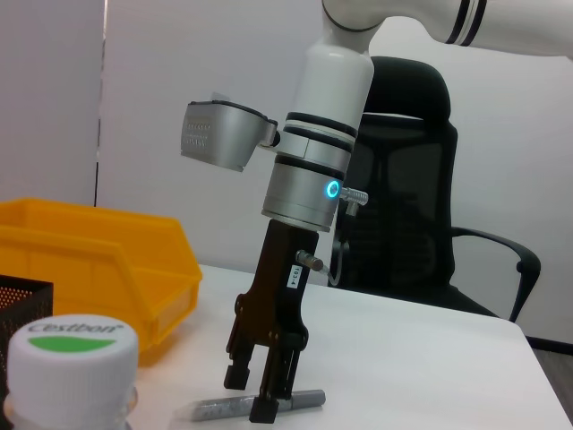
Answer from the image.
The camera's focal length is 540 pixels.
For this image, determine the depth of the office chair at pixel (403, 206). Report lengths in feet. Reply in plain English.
The camera's distance to the office chair at pixel (403, 206) comes out to 6.1 ft.
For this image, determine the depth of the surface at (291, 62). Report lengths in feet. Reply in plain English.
The camera's distance to the surface at (291, 62) comes out to 2.7 ft.
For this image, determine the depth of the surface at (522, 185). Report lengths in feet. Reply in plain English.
The camera's distance to the surface at (522, 185) comes out to 7.6 ft.
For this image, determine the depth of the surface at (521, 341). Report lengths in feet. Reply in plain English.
The camera's distance to the surface at (521, 341) comes out to 2.2 ft.
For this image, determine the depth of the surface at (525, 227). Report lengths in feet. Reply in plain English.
The camera's distance to the surface at (525, 227) comes out to 7.7 ft.
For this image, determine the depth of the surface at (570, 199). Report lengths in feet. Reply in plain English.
The camera's distance to the surface at (570, 199) comes out to 7.6 ft.
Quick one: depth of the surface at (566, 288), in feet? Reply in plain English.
The surface at (566, 288) lies at roughly 7.8 ft from the camera.
